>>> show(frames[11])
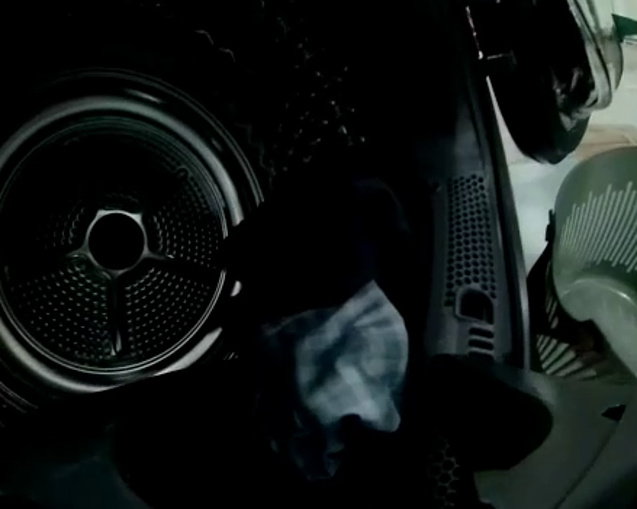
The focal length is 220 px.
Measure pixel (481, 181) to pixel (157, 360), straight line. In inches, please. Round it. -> 21
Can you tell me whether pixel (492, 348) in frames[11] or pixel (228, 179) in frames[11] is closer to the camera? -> pixel (492, 348) in frames[11]
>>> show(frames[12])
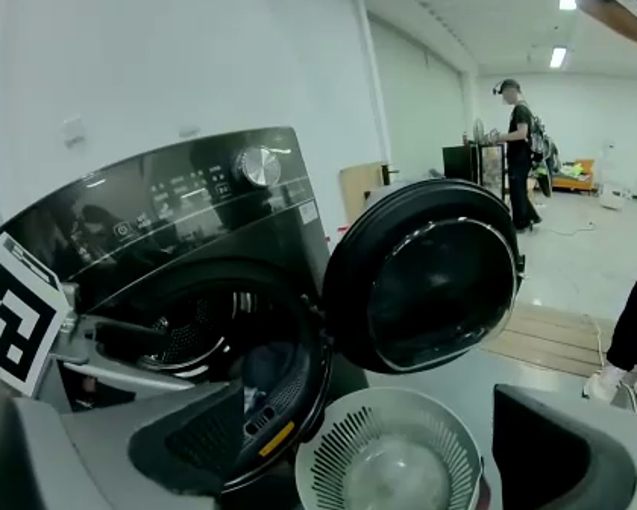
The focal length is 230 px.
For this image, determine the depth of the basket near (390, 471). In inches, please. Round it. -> 18
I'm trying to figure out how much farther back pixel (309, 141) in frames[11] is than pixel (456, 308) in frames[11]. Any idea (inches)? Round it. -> 9
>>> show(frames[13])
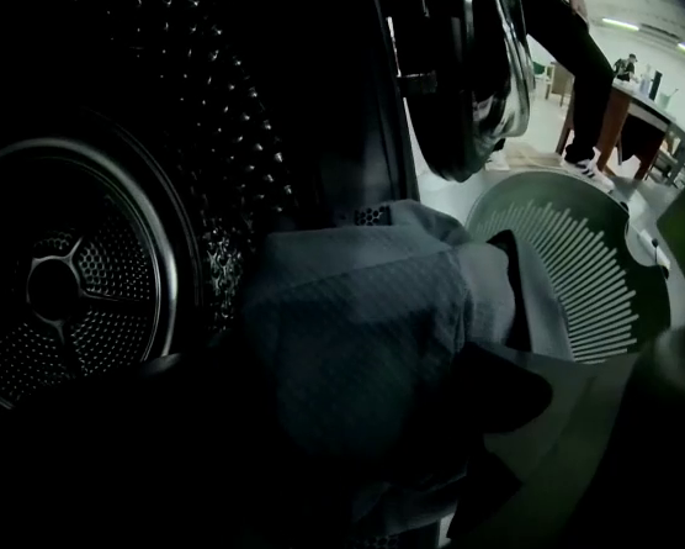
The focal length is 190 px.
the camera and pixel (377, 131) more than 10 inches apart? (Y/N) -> N
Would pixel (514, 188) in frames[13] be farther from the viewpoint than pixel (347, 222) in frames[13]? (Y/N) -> Y
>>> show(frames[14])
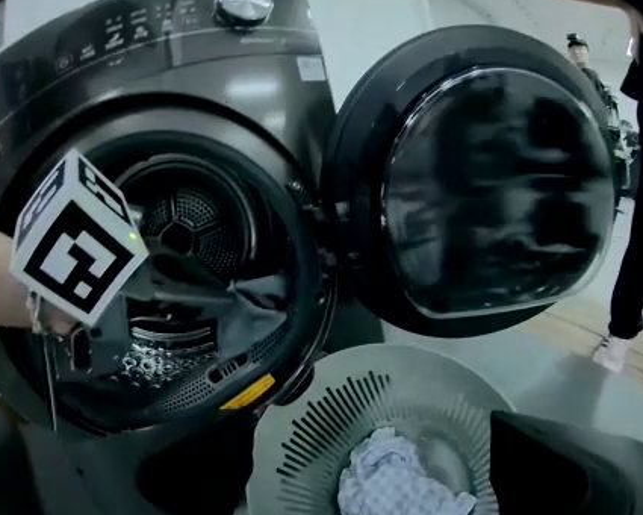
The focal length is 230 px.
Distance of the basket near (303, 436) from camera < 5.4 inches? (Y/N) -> N
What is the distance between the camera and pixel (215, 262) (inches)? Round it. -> 28
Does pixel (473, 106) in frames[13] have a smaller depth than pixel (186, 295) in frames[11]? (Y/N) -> Y
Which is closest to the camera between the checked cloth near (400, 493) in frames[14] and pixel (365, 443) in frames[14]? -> checked cloth near (400, 493) in frames[14]
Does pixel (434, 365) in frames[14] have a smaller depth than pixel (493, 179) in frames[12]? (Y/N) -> Y
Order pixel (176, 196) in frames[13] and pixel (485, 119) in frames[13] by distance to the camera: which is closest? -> pixel (485, 119) in frames[13]
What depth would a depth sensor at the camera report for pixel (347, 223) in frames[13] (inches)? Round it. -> 6
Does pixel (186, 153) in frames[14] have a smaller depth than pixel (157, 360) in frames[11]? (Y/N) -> Y
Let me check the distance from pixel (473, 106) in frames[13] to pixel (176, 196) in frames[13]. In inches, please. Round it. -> 20
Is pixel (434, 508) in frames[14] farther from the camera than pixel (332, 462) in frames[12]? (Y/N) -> N
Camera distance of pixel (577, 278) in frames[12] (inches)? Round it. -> 42
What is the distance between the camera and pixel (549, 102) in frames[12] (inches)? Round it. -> 101
